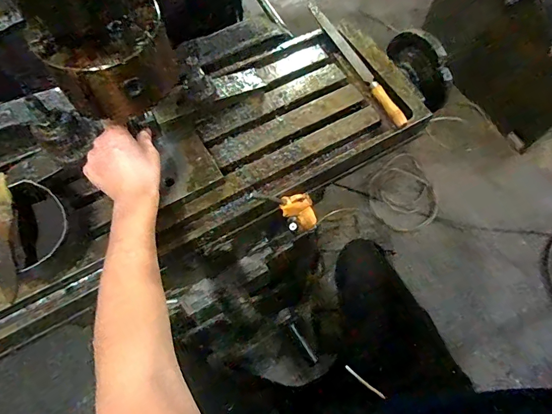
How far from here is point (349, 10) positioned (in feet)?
6.803

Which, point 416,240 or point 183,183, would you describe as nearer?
point 183,183

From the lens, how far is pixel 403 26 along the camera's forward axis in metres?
2.112

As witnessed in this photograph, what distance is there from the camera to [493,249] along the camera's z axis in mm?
1442

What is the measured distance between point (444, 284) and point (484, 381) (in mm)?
331

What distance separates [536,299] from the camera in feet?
4.519

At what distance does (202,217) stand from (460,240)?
1.243 meters

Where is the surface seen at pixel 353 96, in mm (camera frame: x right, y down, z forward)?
(121, -174, 597)

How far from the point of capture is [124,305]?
329 mm

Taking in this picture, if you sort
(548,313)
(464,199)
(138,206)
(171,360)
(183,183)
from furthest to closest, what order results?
(464,199), (548,313), (183,183), (138,206), (171,360)

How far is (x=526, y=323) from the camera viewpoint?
52.59 inches

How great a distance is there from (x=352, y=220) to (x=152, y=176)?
95.9 centimetres

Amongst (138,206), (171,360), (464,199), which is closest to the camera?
(171,360)

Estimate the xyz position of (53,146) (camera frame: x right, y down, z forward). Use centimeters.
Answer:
(-26.6, -7.3, 46.5)

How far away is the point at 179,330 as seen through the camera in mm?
611

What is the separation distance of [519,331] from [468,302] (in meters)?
0.197

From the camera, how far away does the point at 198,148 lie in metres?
0.527

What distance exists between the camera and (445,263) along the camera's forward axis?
1.410 metres

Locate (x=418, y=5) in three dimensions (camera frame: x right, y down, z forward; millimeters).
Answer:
(778, -1102, 2067)

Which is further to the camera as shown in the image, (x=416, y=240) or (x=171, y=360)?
(x=416, y=240)

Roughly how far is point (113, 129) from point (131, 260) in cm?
16.6

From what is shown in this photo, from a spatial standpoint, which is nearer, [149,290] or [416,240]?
[149,290]

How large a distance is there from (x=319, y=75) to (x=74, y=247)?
43.1 cm
